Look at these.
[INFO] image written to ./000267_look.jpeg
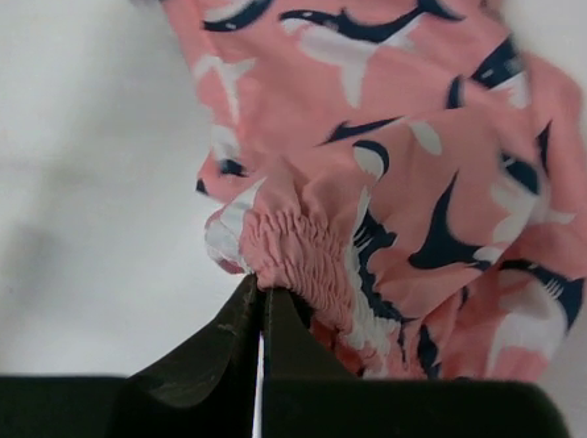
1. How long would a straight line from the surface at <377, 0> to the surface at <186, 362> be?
35 cm
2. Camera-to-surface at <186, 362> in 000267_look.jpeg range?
8 cm
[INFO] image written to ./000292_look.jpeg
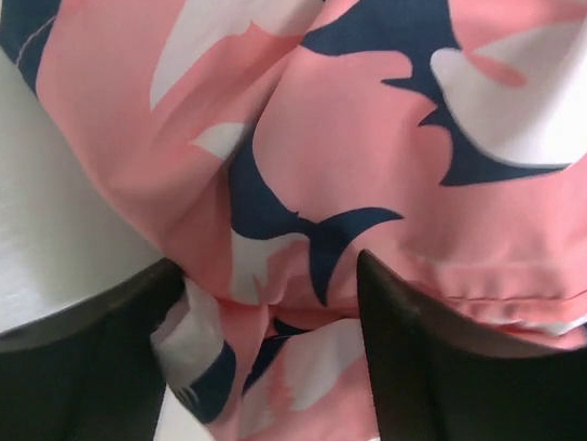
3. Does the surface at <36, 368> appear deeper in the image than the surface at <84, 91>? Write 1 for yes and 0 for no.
0
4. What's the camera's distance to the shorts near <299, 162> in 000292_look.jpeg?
11 cm
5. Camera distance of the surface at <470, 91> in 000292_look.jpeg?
12 cm
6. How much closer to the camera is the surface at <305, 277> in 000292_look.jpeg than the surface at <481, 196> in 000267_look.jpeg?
15 cm
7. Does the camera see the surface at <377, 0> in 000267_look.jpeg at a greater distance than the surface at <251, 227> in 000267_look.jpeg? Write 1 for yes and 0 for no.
1
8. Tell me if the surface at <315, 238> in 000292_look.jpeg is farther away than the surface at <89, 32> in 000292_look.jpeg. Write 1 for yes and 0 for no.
1
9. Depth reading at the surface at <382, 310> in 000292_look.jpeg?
11 cm
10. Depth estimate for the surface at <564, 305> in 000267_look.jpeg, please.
29 cm
